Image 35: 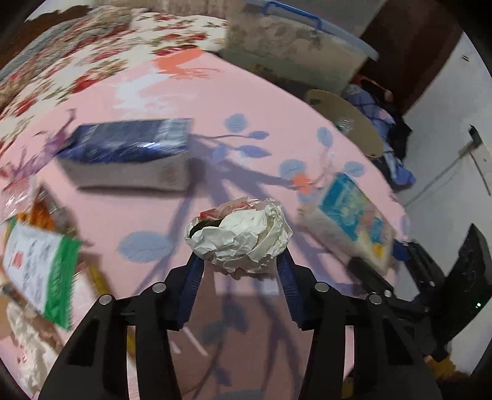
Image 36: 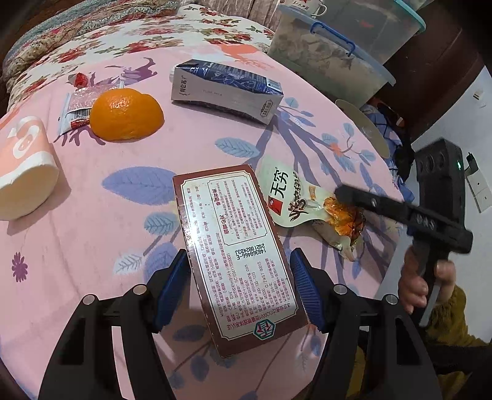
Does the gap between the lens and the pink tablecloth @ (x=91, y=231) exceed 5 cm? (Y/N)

Y

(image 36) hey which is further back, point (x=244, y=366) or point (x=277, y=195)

Point (x=277, y=195)

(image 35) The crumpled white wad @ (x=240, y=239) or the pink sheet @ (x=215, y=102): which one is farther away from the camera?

The pink sheet

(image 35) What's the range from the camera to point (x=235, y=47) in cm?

43 cm

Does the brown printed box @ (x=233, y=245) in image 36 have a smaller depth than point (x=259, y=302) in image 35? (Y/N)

Y

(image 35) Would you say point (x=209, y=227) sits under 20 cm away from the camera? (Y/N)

Y

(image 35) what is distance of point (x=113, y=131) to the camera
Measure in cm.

11 cm

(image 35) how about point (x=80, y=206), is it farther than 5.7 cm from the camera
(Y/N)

Y

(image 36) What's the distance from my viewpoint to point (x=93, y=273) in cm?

10 cm

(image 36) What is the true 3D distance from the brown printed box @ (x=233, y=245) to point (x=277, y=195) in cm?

8 cm

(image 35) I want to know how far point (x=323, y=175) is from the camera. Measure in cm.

21 cm

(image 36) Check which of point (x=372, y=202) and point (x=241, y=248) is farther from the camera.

Point (x=372, y=202)

